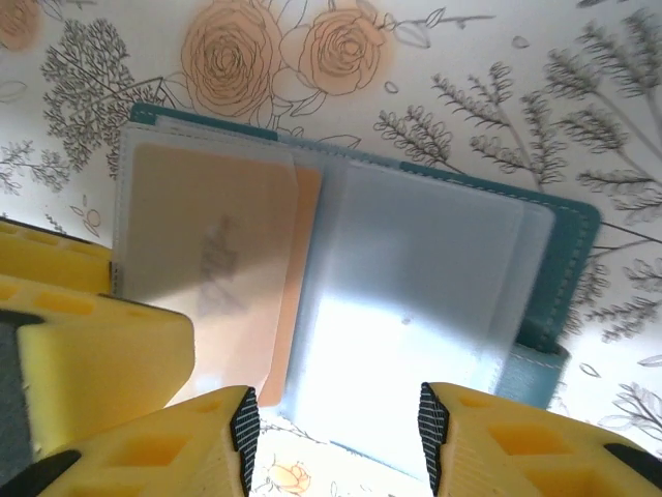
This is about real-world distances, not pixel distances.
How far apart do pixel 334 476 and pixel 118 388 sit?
0.109m

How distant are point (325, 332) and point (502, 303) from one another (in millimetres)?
56

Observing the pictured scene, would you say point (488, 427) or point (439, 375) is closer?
point (488, 427)

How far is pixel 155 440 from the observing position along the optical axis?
0.070 metres

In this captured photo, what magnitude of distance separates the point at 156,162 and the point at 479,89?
0.092m

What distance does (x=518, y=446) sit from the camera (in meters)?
0.071

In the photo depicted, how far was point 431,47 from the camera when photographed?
12.0cm

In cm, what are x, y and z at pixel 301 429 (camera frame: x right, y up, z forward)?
(-1.3, -7.1, 15.7)

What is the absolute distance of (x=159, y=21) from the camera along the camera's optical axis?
0.147 metres

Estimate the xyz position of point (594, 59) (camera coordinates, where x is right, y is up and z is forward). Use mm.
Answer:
(70, 51, 108)

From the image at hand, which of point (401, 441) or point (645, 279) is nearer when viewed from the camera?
point (645, 279)

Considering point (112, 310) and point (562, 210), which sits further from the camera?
point (562, 210)

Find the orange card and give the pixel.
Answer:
(208, 269)

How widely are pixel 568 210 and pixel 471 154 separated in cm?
3.1

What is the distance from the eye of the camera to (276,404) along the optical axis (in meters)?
0.149

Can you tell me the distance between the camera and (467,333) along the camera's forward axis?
117 millimetres

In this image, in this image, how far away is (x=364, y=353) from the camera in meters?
0.131

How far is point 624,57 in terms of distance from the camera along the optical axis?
106 millimetres
